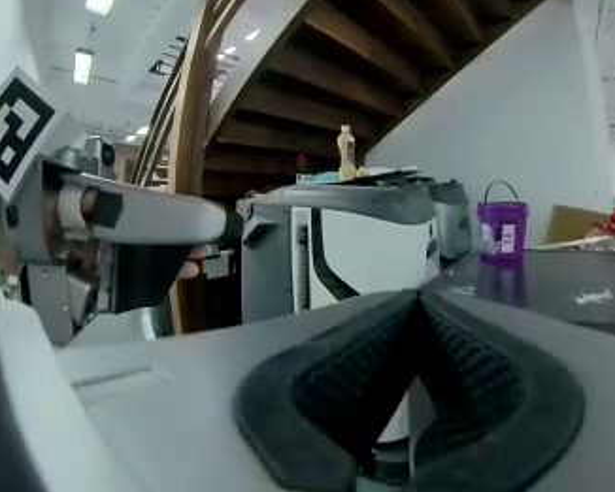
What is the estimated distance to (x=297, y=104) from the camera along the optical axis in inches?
61.35

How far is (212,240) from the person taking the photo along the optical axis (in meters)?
0.177

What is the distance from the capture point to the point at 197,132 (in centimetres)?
150.9

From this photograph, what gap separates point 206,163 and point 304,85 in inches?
29.13

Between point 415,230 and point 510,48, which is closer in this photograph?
point 415,230

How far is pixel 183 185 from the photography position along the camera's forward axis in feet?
5.042

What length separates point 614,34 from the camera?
951mm

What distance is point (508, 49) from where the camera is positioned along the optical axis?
4.008 feet

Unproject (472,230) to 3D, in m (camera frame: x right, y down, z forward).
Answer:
(1.082, -0.051, 1.715)

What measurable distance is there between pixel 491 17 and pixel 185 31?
250.3cm

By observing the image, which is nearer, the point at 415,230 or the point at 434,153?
the point at 415,230

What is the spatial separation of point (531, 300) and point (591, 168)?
4.939ft

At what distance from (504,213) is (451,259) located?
2.604ft

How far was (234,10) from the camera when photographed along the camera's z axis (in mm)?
1198

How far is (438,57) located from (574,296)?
1.624m

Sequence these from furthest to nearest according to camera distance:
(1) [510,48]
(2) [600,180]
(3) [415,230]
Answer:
(1) [510,48]
(2) [600,180]
(3) [415,230]

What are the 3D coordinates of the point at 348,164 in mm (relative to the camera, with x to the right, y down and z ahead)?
(138, -292, 1022)

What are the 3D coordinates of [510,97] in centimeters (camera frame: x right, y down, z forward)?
(125.8, -91.4, 131.5)

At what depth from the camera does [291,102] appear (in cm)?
153.6

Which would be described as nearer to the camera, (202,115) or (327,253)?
(327,253)

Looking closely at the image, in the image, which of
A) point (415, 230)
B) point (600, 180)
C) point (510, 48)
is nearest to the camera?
point (415, 230)

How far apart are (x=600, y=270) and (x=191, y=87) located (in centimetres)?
188.8

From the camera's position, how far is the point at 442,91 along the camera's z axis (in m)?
1.625
